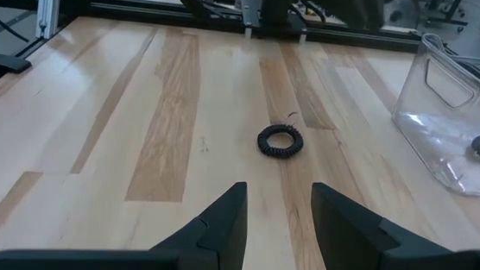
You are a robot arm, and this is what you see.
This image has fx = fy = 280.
I'm about to grab the black coil seen at x=275, y=152. How wide is it?
Answer:
4.9cm
How far back from the lens is the black coil seen at x=275, y=152?
Answer:
28.5cm
